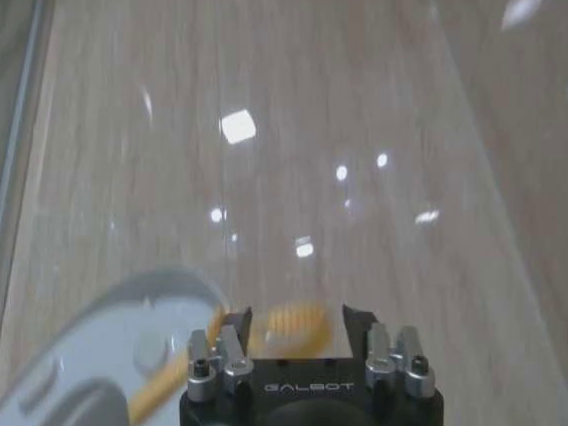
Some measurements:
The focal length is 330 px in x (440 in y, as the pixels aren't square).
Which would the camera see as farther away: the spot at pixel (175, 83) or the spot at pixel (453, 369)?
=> The spot at pixel (175, 83).
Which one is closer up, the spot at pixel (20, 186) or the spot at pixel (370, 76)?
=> The spot at pixel (370, 76).
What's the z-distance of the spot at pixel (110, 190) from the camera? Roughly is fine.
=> 78 cm.
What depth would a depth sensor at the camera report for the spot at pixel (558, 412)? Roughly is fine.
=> 40 cm.
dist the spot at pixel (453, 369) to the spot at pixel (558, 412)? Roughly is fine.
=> 12 cm.
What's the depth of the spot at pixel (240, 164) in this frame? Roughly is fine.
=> 69 cm.
